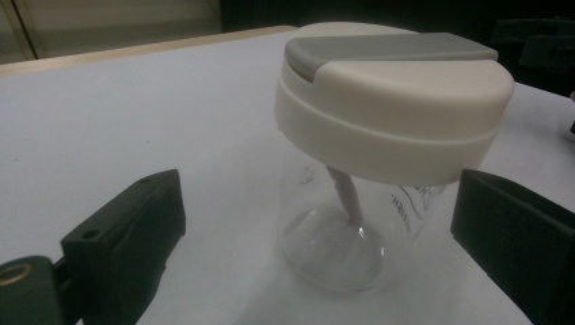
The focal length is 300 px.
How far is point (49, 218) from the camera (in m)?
0.171
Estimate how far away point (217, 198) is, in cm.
19.9
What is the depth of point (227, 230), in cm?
17.8
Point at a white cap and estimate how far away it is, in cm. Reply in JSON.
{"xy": [389, 111], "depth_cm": 8.0}
